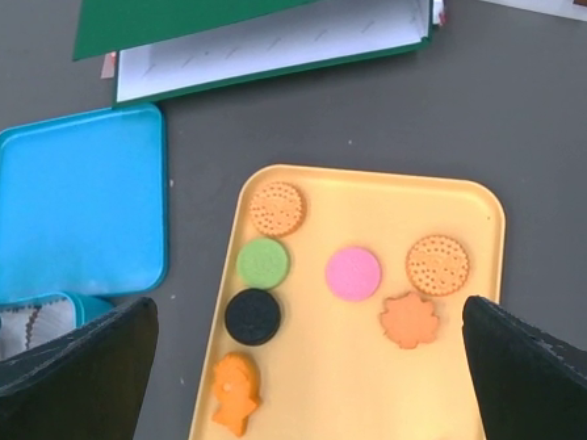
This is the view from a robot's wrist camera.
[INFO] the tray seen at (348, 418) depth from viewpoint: 38.6 centimeters.
